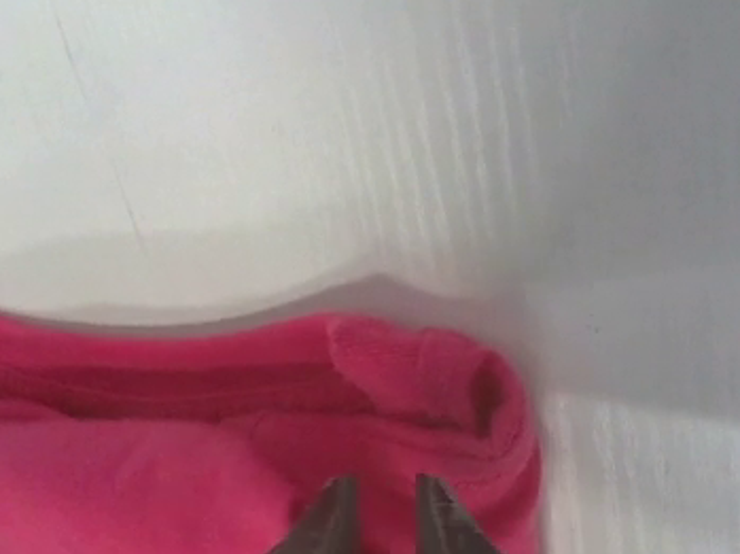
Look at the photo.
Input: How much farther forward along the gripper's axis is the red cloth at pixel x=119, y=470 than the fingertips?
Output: 2.8 cm.
